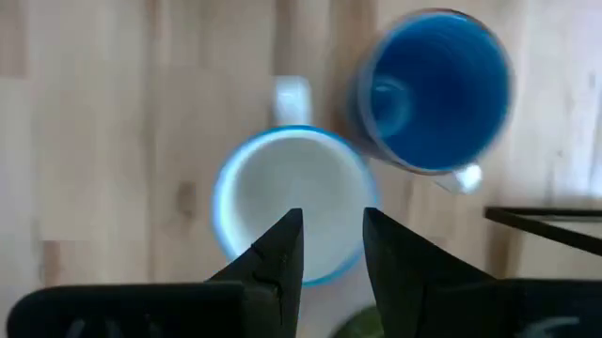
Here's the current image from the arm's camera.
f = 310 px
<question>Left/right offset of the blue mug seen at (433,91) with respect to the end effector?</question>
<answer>My estimate is 3.3 inches to the right.</answer>
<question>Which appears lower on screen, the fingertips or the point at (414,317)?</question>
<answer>In the 2D image, the point at (414,317) appears lower than the fingertips.</answer>
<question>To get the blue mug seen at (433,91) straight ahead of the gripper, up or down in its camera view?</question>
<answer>Go up to aim at the blue mug seen at (433,91).</answer>
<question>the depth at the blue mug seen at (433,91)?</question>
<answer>Roughly 9.0 inches.</answer>
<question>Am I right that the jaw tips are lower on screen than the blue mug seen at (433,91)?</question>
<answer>Yes.</answer>
